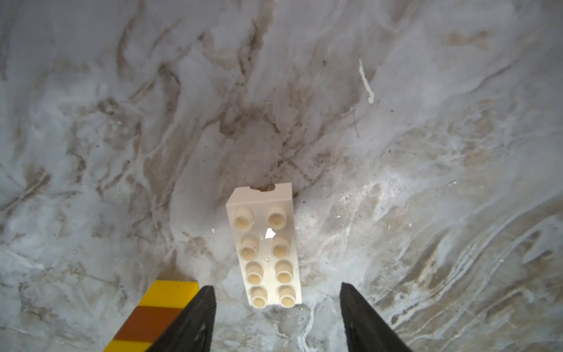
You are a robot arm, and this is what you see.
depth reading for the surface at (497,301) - 13 cm
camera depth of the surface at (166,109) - 10 cm
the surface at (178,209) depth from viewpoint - 12 cm
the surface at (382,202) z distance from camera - 11 cm
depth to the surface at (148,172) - 11 cm
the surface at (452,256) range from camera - 12 cm
